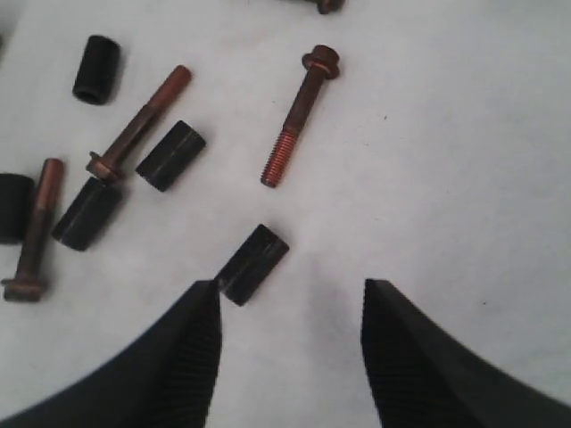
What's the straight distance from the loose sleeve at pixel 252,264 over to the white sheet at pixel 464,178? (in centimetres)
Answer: roughly 10.4 cm
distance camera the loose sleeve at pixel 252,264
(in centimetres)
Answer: roughly 19.4 cm
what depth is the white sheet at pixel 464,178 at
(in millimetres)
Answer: roughly 204 mm
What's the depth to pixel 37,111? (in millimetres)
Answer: roughly 251 mm
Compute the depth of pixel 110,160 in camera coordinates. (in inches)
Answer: roughly 8.8 in
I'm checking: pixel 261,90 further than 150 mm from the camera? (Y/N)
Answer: Y
